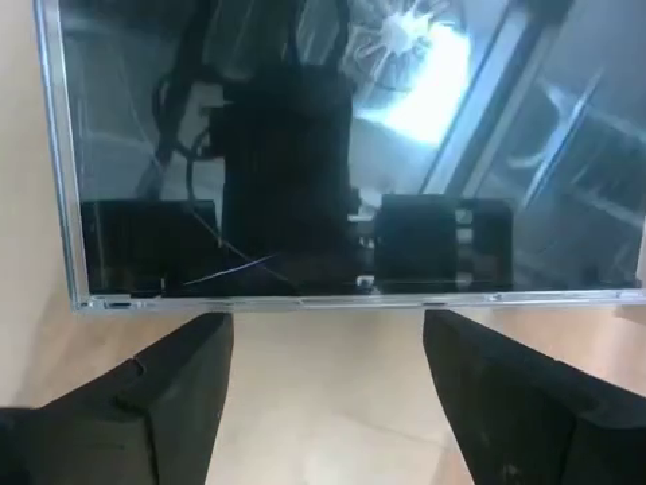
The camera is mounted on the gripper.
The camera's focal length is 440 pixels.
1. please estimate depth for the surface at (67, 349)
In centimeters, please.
~12.7cm.
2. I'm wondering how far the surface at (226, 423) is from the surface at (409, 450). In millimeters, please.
~61mm.
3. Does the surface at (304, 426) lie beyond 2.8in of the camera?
Yes.
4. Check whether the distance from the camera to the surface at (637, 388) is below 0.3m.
Yes.
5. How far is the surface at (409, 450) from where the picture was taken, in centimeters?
~14.6cm.
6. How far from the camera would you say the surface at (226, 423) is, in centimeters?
~13.5cm.
